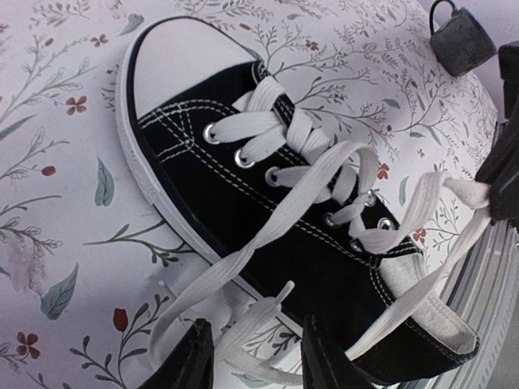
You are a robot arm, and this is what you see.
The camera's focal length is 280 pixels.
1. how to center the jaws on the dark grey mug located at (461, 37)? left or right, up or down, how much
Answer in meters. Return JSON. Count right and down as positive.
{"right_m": 0.296, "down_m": -0.167}
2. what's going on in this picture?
dark gripper fingers are reaching around the white laces of a black and white shoe lying on a floral-patterned surface.
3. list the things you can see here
a shoe with white laces, a dark mug-like object, a floral cloth or cover, and some dark gripper fingers.
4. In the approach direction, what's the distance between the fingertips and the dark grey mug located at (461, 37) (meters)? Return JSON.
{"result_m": 0.292}
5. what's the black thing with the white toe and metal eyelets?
a canvas-style sneaker
